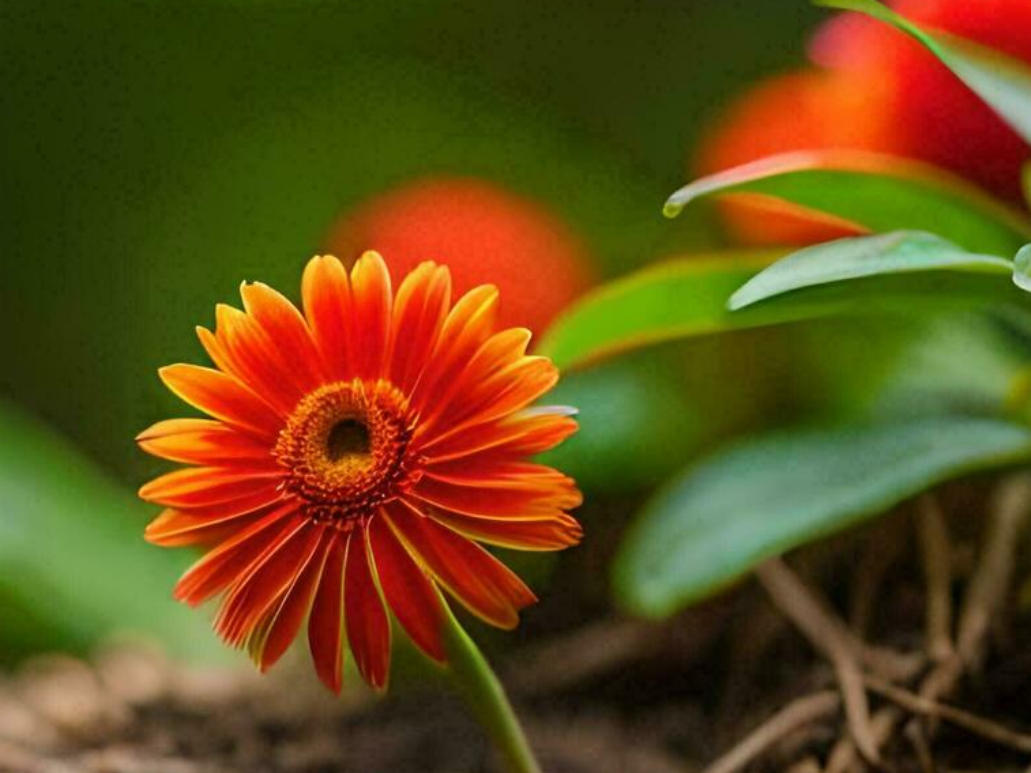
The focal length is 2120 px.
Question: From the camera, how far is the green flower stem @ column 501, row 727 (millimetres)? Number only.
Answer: 340

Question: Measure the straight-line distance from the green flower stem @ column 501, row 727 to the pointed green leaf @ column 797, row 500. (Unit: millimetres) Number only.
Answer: 84

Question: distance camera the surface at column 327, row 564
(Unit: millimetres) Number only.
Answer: 314

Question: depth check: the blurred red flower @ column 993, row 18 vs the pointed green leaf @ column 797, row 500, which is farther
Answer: blurred red flower

